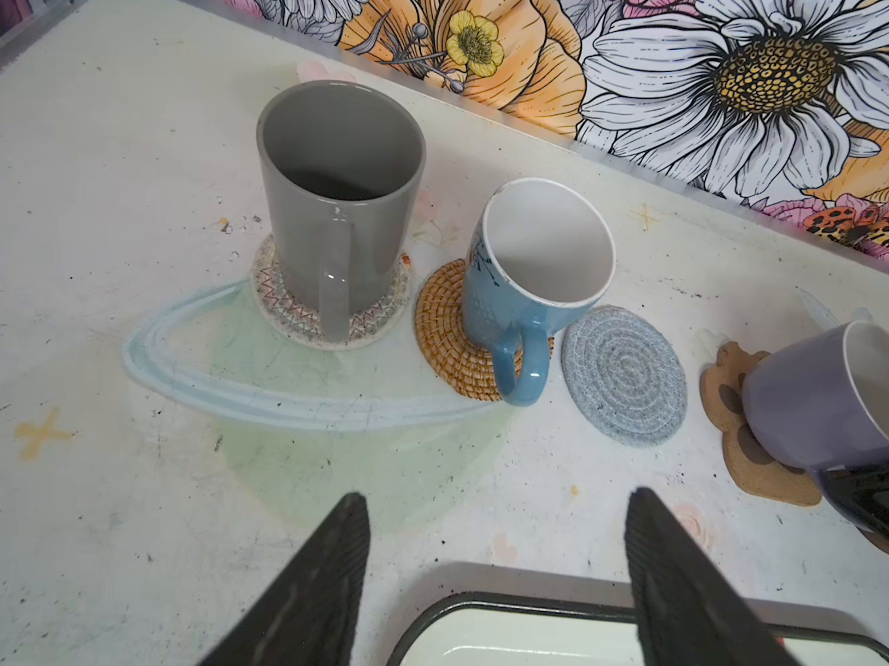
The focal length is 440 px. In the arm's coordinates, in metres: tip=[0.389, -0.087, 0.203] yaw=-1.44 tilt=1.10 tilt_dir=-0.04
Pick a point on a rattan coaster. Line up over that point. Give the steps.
Rattan coaster: at (457, 358)
Spot straight below the gripper: (385, 569)
Gap right in the picture ≈ 0.033 m
Gap up in the picture ≈ 0.117 m
Picture right, in the arm's axes = (cos(yaw), sin(yaw)) = (cos(-1.44), sin(-1.44)) = (0.130, -0.991)
Picture up, in the arm's axes = (-sin(yaw), cos(yaw)) = (0.991, 0.130)
Move = gap right × picture right + gap up × picture up = 0.033 × (0.130, -0.991) + 0.117 × (0.991, 0.130) = (0.120, -0.017) m
Target = tip + move = (0.389, -0.087) + (0.120, -0.017) = (0.509, -0.104) m
Length of the move = √(0.120² + (-0.017)²) = 0.121 m
Already lined up (within 0.02 m)? 0.121 ≥ 0.02, so no
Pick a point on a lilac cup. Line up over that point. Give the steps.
Lilac cup: at (841, 405)
Spot straight below the gripper: (385, 569)
Gap right in the picture ≈ 0.258 m
Gap up in the picture ≈ 0.079 m
Picture right, in the arm's axes = (cos(yaw), sin(yaw)) = (cos(-1.44), sin(-1.44)) = (0.130, -0.991)
Picture up, in the arm's axes = (-sin(yaw), cos(yaw)) = (0.991, 0.130)
Move = gap right × picture right + gap up × picture up = 0.258 × (0.130, -0.991) + 0.079 × (0.991, 0.130) = (0.112, -0.245) m
Target = tip + move = (0.389, -0.087) + (0.112, -0.245) = (0.501, -0.332) m
Length of the move = √(0.112² + (-0.245)²) = 0.269 m
Already lined up (within 0.02 m)? 0.269 ≥ 0.02, so no
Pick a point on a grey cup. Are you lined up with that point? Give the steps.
Grey cup: at (340, 140)
Spot straight below the gripper: (385, 569)
Gap right in the picture ≈ -0.065 m
Gap up in the picture ≈ 0.192 m
Picture right, in the arm's axes = (cos(yaw), sin(yaw)) = (cos(-1.44), sin(-1.44)) = (0.130, -0.991)
Picture up, in the arm's axes = (-sin(yaw), cos(yaw)) = (0.991, 0.130)
Move = gap right × picture right + gap up × picture up = -0.065 × (0.130, -0.991) + 0.192 × (0.991, 0.130) = (0.182, 0.089) m
Target = tip + move = (0.389, -0.087) + (0.182, 0.089) = (0.571, 0.002) m
Length of the move = √(0.182² + 0.089²) = 0.203 m
Lined up (within 0.02 m)? 0.203 ≥ 0.02, so no
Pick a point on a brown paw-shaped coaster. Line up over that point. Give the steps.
Brown paw-shaped coaster: at (767, 479)
Spot straight below the gripper: (385, 569)
Gap right in the picture ≈ 0.284 m
Gap up in the picture ≈ 0.057 m
Picture right, in the arm's axes = (cos(yaw), sin(yaw)) = (cos(-1.44), sin(-1.44)) = (0.130, -0.991)
Picture up, in the arm's axes = (-sin(yaw), cos(yaw)) = (0.991, 0.130)
Move = gap right × picture right + gap up × picture up = 0.284 × (0.130, -0.991) + 0.057 × (0.991, 0.130) = (0.093, -0.274) m
Target = tip + move = (0.389, -0.087) + (0.093, -0.274) = (0.482, -0.361) m
Length of the move = √(0.093² + (-0.274)²) = 0.289 m
Already lined up (within 0.02 m)? 0.289 ≥ 0.02, so no
